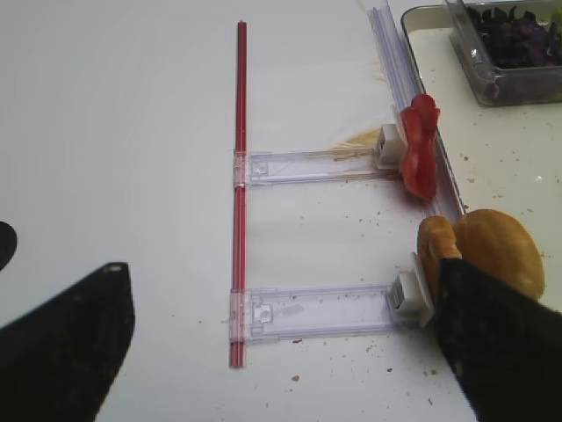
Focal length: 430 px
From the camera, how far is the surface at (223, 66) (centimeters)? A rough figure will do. about 49cm
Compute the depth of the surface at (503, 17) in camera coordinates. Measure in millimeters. about 485mm
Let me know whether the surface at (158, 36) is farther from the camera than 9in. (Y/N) Y
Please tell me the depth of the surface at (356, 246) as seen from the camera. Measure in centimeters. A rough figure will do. about 36cm
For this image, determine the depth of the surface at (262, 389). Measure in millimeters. about 303mm
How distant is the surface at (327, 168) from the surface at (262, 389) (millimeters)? about 198mm
